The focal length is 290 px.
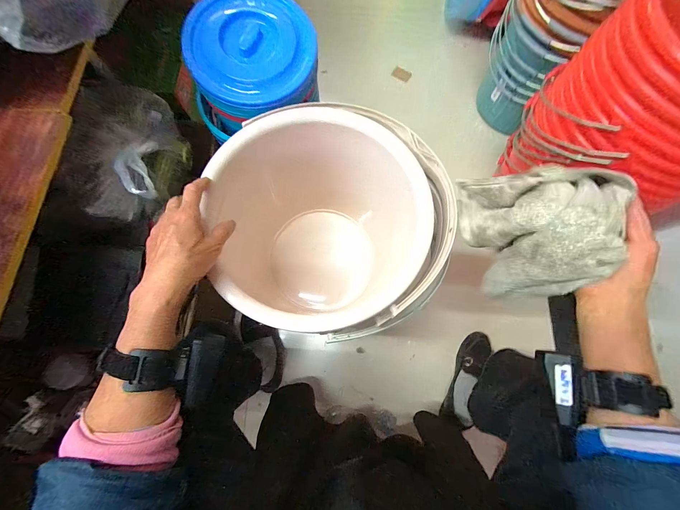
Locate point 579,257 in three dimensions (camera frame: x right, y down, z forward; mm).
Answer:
(248, 2, 296)

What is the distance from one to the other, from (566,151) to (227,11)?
66.3cm

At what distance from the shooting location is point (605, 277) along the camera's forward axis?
299mm

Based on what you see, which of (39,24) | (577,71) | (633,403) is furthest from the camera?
(577,71)

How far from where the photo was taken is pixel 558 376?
28.9 cm

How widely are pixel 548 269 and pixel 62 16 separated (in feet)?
2.15

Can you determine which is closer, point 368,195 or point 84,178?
point 84,178

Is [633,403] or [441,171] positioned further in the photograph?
[441,171]

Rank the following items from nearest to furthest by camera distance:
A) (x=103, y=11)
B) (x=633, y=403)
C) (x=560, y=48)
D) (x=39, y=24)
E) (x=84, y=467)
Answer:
1. (x=84, y=467)
2. (x=633, y=403)
3. (x=39, y=24)
4. (x=103, y=11)
5. (x=560, y=48)

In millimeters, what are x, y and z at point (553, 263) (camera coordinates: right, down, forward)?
(237, 9, 317)

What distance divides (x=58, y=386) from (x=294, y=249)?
433mm

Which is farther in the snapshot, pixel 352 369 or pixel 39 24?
pixel 352 369

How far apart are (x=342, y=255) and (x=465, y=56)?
981 millimetres

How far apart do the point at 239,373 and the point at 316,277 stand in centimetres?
24.6

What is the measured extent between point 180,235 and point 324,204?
14.05 inches

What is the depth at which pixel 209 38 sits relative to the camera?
0.49 m

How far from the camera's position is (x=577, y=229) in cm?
29.0

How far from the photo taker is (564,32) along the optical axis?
25.09 inches

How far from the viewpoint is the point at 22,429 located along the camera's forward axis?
393mm

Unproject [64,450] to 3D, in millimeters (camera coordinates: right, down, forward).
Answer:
(-221, 157, 229)

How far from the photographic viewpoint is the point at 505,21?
31.51 inches

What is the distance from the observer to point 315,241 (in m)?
0.64

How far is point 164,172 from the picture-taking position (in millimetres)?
593
